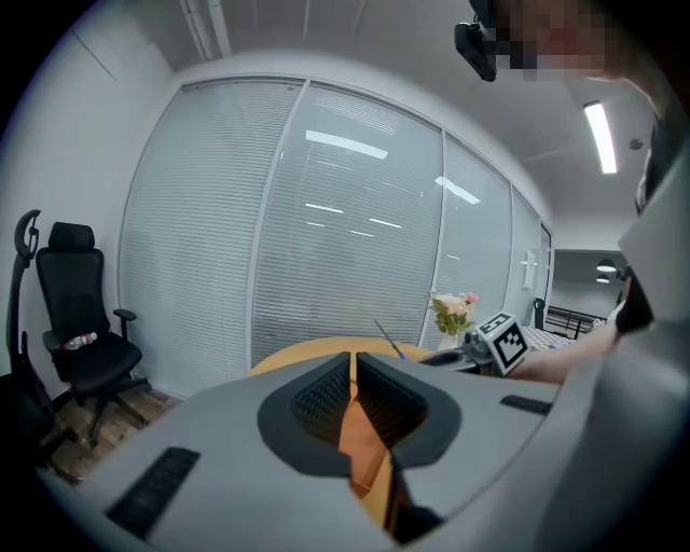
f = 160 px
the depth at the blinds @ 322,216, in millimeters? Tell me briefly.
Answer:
The camera sees the blinds @ 322,216 at a depth of 846 millimeters.
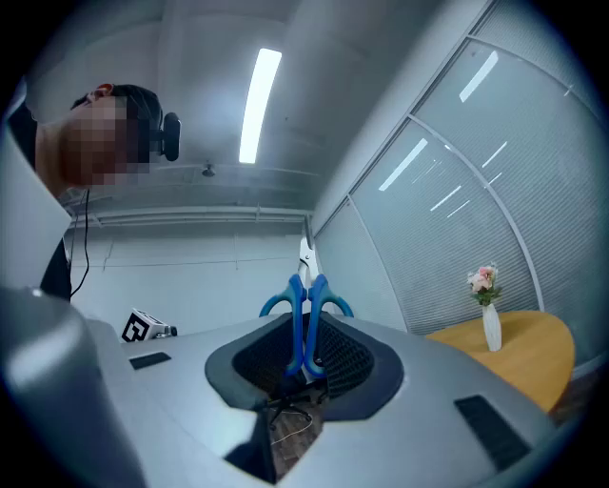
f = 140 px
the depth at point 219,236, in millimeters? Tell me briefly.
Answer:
The camera sees point 219,236 at a depth of 2230 millimeters.
